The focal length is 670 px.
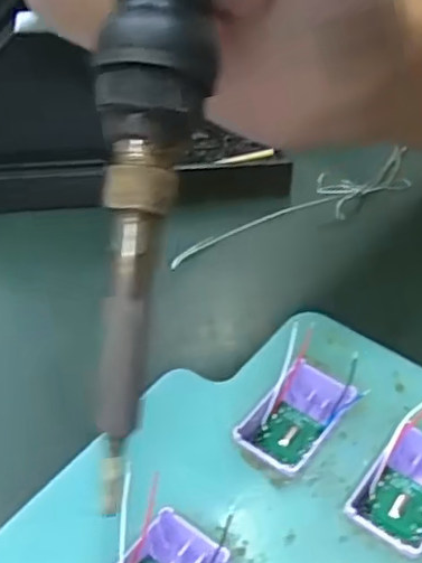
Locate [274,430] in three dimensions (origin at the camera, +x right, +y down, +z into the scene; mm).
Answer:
(17, 40, 177)

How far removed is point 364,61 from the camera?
0.168 m

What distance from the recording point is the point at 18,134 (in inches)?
10.61

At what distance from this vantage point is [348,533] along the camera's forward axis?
0.148m

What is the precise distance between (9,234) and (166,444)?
0.478 feet

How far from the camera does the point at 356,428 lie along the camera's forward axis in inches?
6.61

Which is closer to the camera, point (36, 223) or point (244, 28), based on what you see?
point (244, 28)

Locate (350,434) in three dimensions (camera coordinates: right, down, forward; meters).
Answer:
(0.035, 0.039, 0.167)

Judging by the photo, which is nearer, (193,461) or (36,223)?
(193,461)

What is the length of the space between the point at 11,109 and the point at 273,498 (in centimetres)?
18.1

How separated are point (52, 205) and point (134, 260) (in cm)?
16.3

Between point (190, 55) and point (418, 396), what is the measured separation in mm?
108

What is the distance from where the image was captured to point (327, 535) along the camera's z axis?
14.8cm

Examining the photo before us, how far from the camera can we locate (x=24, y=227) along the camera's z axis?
278 mm

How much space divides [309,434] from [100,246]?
143 millimetres

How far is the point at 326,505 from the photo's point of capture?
153 millimetres

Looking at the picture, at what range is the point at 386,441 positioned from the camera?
0.543 feet

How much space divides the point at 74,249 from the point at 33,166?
0.123 feet

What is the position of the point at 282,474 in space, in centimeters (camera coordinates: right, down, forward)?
(1.7, 4.6, 15.8)

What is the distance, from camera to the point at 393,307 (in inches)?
11.12
